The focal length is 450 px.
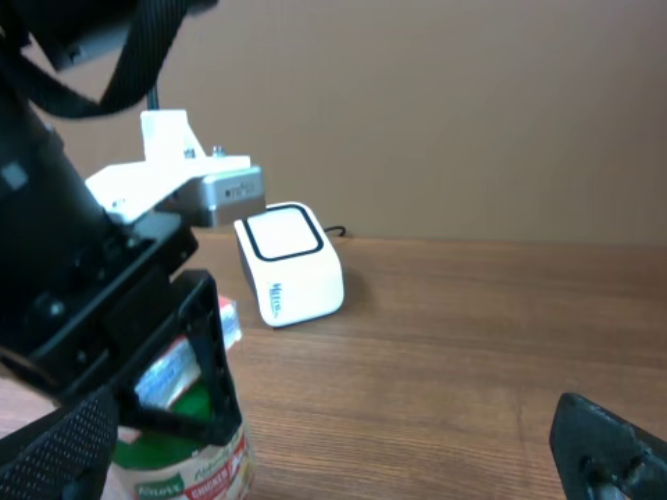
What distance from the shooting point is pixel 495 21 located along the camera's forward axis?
494mm

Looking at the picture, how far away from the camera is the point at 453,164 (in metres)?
0.575

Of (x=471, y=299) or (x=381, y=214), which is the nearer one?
(x=471, y=299)

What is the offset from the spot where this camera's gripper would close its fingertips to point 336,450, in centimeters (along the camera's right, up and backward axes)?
(0.2, -10.6, -21.9)

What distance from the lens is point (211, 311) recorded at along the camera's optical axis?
0.579 ft

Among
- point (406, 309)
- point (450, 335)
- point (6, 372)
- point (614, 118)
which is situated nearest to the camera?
point (6, 372)

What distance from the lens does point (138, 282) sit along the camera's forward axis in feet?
0.458

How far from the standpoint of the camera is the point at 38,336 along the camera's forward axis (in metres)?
0.123

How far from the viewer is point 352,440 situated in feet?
1.053

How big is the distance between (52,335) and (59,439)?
5.6 centimetres

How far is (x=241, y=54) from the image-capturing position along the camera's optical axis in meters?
0.559

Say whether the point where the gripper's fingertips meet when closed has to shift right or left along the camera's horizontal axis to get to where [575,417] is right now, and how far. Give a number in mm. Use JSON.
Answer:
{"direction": "right", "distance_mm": 46}

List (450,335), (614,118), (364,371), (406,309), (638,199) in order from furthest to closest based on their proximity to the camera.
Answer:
(638,199)
(614,118)
(406,309)
(450,335)
(364,371)

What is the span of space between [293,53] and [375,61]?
10.1cm

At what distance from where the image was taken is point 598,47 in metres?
0.488

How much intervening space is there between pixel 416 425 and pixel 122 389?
242 millimetres

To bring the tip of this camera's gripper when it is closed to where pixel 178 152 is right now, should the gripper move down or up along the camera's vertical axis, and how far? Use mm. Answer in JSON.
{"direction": "up", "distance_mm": 77}

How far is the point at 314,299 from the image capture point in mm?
453

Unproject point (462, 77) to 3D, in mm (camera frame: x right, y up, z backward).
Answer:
(151, 203, -526)

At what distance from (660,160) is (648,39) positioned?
5.50 inches

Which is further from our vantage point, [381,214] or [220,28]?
[381,214]

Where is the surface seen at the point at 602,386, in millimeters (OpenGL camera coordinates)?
(215, -110, -357)

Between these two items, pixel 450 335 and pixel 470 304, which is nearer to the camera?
pixel 450 335

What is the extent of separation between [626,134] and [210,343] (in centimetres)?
54.8

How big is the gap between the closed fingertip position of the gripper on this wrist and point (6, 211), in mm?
106

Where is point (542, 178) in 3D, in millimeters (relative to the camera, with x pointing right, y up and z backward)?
(262, 90, -562)

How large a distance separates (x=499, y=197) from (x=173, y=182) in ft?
1.621
